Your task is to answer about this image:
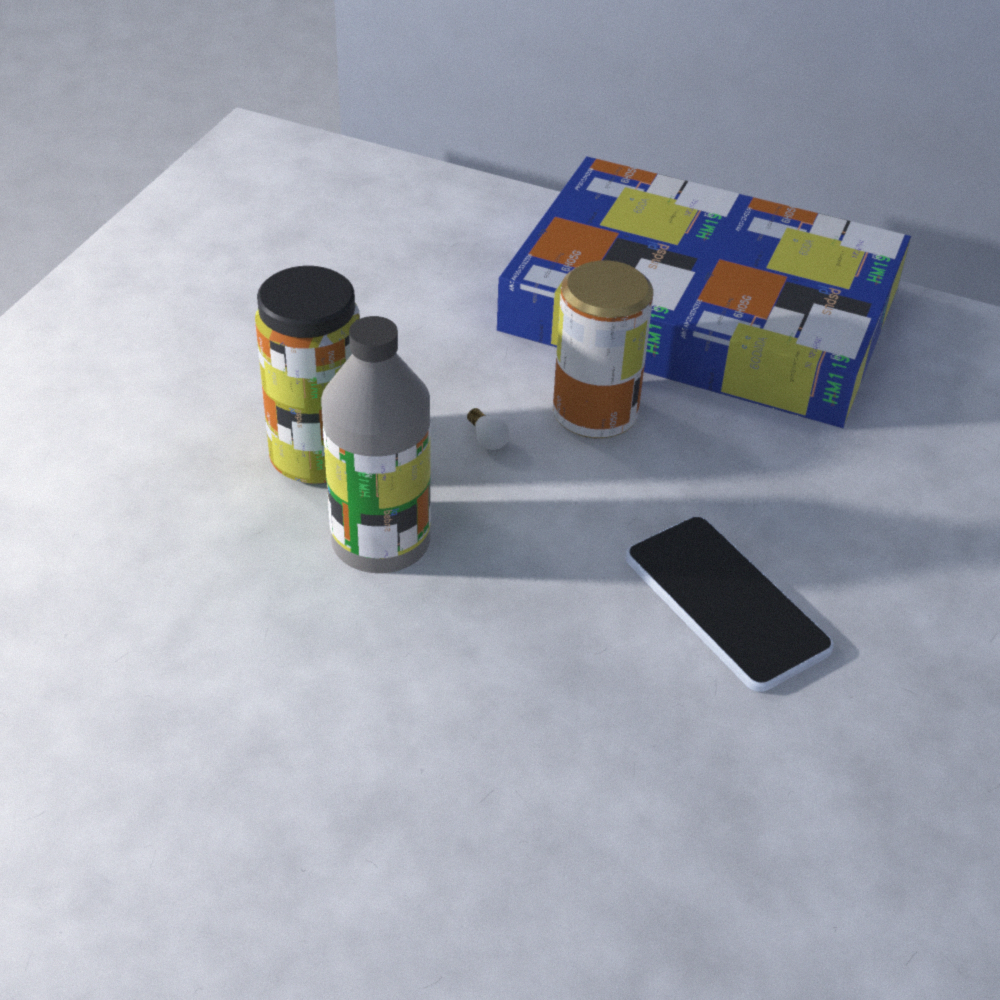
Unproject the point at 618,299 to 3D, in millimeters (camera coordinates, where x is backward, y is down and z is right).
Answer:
(-1059, -141, 84)

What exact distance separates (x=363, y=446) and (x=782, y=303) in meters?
0.40

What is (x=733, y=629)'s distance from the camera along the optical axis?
0.99 metres

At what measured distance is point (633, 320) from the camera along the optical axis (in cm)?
105.9

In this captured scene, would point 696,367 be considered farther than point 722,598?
Yes

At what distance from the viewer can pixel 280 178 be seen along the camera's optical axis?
138.0cm

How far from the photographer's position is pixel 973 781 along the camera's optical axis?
36.22 inches

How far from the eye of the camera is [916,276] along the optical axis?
154.7cm

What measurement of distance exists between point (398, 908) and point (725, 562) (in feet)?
1.12

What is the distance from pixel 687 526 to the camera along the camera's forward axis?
3.477 feet

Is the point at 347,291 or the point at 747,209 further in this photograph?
the point at 747,209

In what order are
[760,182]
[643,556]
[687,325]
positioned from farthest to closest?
[760,182]
[687,325]
[643,556]

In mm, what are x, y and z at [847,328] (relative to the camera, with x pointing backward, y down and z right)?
(-1155, -132, 267)

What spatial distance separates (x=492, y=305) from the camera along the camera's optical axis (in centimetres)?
125.2

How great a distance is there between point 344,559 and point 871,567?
367 mm

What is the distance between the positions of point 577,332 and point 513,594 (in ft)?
0.64

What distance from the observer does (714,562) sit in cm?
103.5
